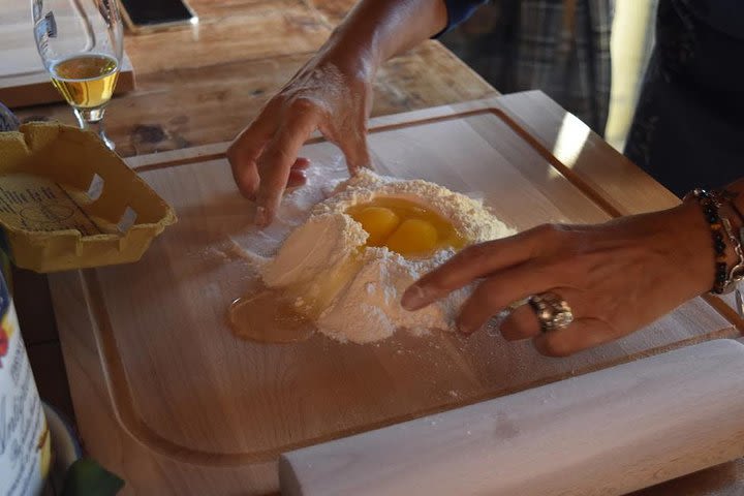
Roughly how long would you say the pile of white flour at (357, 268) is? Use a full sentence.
At its longest, the pile of white flour at (357, 268) measures roughly 23.0 cm.
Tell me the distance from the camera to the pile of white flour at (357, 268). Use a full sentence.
The estimated depth of the pile of white flour at (357, 268) from the camera is 111.4 cm.
